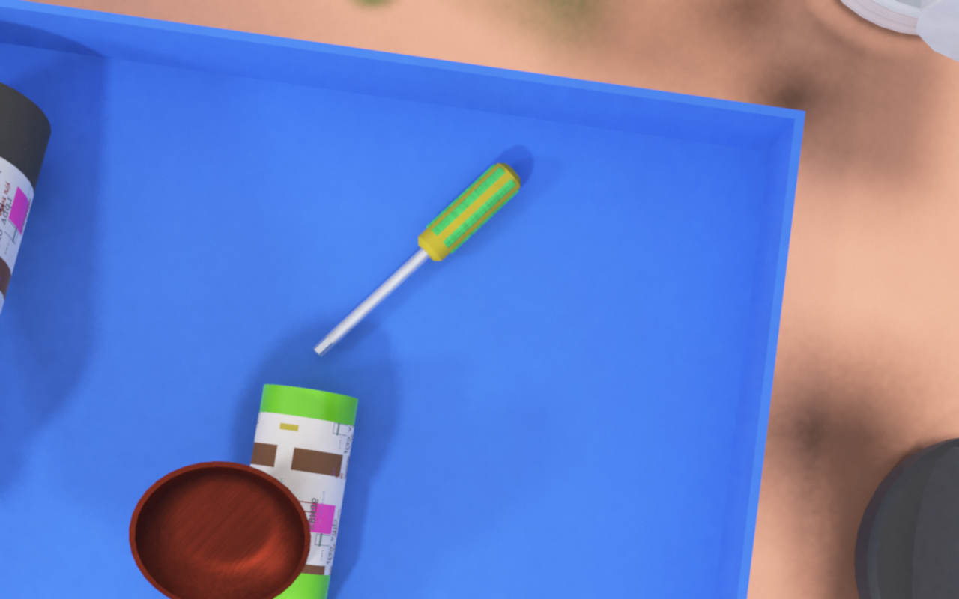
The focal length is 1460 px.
How far is the bowl @ (219,533) from me, looking through this camera? Reply in plain English. -> The depth is 29.4 inches.
Report the depth value at point (197,325). Reply in plain English. -> About 32.5 inches.
How far would I have to move to get from point (706,394) to the bowl @ (219,533) in a straight line? Reply in plain English. -> Somewhere around 10.9 inches.
Could you estimate how far point (903,138) is from the camera? Reply in plain English. -> That's 33.1 inches.
